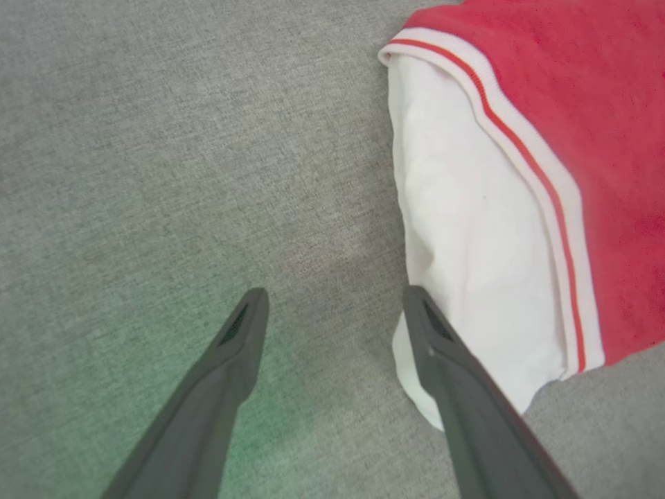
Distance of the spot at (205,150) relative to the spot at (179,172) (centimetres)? 1.4 cm.
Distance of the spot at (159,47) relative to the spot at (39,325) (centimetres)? 12.1 cm.
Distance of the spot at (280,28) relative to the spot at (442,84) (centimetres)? 8.1 cm.
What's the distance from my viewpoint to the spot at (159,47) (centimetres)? 14.4 cm.
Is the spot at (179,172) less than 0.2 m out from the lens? Yes.
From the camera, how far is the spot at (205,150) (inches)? 5.4 in.
